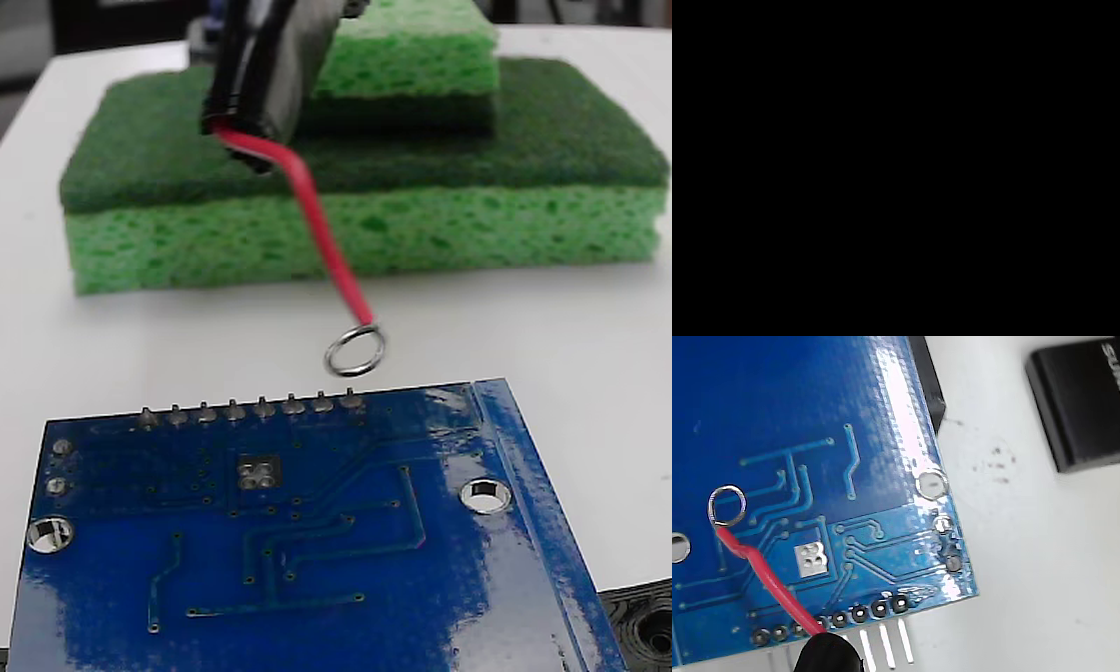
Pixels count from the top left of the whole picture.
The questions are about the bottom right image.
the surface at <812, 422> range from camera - 19 cm
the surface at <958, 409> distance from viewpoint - 27 cm
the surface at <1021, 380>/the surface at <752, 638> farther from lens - The surface at <1021, 380>
